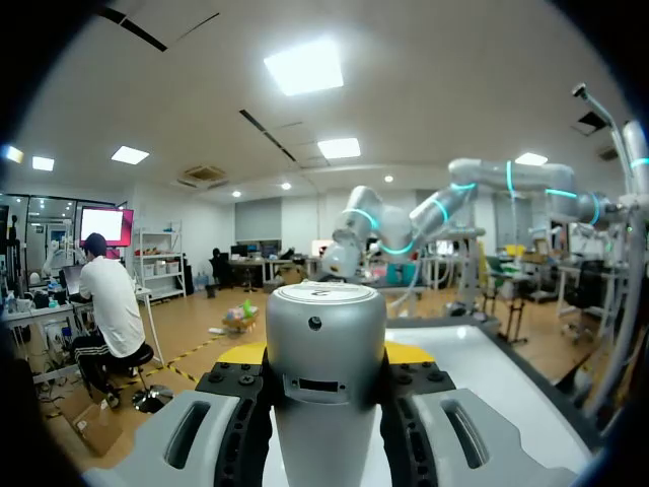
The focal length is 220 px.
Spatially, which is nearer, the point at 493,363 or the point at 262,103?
the point at 493,363

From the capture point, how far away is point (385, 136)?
276.4 centimetres

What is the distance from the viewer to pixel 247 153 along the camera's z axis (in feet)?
10.166

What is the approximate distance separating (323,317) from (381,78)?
230.7 cm

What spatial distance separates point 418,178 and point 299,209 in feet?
9.772

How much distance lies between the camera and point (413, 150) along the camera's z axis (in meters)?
3.146

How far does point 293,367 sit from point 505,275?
2554mm

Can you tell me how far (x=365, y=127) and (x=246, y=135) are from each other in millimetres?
1634

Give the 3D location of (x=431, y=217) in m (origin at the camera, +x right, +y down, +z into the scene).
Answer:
(0.297, -0.098, 0.576)

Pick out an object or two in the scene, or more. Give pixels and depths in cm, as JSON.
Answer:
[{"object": "probe", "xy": [325, 376], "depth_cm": 6.8}]

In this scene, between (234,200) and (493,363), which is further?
(234,200)

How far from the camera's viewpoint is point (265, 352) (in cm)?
8.9

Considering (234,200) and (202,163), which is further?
(234,200)

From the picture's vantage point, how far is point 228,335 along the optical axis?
2.287 m

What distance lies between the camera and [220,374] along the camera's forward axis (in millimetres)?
65

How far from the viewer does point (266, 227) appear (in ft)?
17.925

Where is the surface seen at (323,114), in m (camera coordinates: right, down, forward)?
(-0.071, -1.656, 2.221)

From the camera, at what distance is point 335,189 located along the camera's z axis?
5.202 meters
